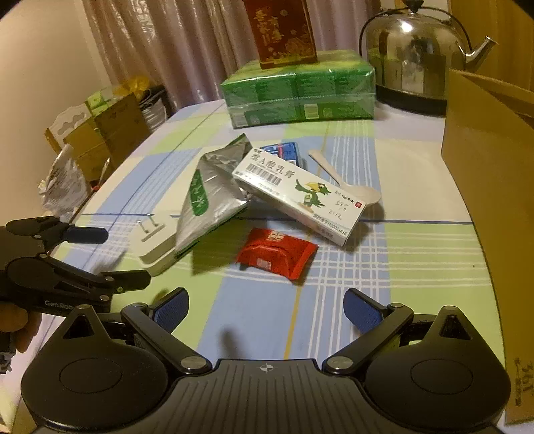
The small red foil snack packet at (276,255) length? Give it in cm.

5.9 cm

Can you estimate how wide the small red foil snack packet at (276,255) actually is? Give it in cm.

3.5 cm

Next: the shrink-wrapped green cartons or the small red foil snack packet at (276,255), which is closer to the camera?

the small red foil snack packet

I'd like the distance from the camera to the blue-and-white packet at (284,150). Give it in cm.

29.3 cm

